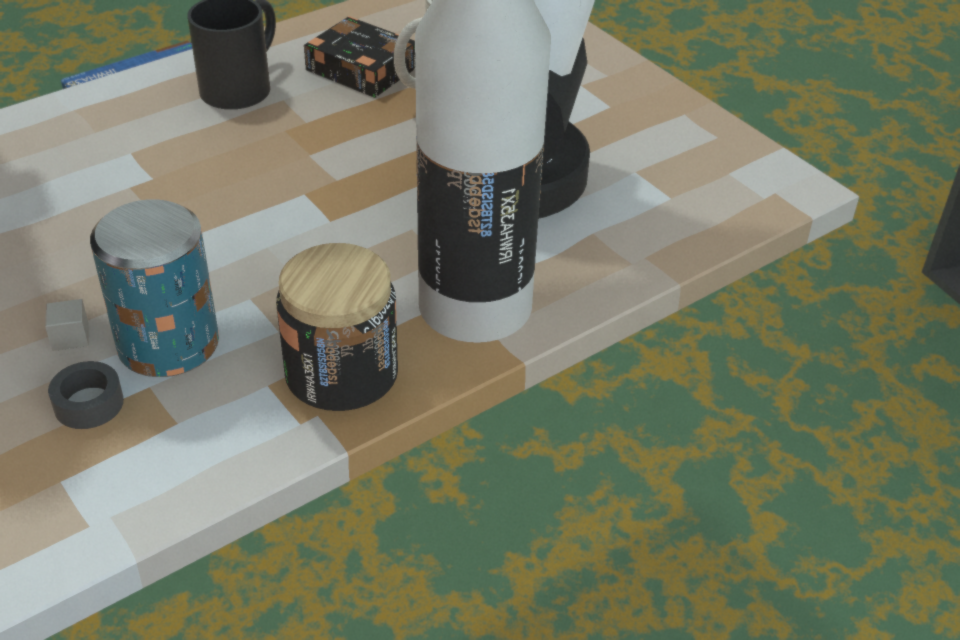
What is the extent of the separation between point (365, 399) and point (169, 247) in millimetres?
168

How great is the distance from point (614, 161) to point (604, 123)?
0.061 m

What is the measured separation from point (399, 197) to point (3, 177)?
1.123ft

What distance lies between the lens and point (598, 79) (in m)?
1.190

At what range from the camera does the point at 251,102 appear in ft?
3.734

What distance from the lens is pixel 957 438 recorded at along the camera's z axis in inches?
80.02

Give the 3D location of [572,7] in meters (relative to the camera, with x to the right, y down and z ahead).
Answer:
(0.069, -0.234, 0.914)

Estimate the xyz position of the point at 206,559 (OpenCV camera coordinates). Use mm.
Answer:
(-408, 357, 1816)

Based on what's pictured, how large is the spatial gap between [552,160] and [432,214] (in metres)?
0.212

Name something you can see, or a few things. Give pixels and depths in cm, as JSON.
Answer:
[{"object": "can", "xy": [156, 287], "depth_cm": 81.7}]

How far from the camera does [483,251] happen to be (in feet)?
2.799

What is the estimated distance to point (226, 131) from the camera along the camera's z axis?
1109 millimetres

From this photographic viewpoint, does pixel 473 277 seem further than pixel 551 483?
No

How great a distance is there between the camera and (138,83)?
116.5cm

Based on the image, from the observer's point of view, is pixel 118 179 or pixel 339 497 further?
pixel 339 497

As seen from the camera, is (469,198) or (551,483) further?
(551,483)

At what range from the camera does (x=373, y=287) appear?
81.1 cm

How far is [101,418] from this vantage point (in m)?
0.839
